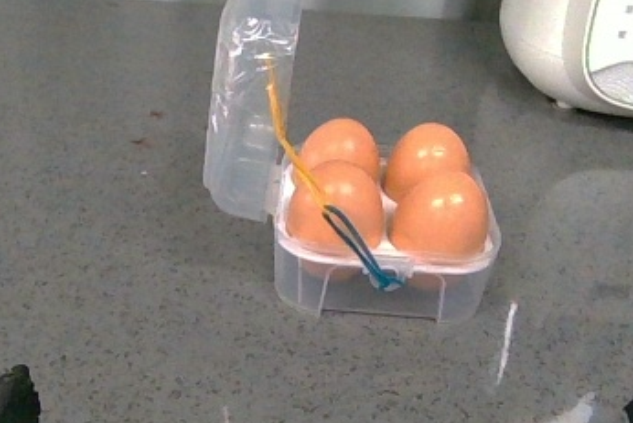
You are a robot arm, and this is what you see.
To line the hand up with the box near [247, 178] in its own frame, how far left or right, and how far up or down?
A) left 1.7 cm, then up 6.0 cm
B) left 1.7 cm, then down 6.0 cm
B
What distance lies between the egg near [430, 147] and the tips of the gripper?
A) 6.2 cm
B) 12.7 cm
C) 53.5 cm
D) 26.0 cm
D
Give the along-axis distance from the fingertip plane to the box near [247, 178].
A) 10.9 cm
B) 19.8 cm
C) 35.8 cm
B
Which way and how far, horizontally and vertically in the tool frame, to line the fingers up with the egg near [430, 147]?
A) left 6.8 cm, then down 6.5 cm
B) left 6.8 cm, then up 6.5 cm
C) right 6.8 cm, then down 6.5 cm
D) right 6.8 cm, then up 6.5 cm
C
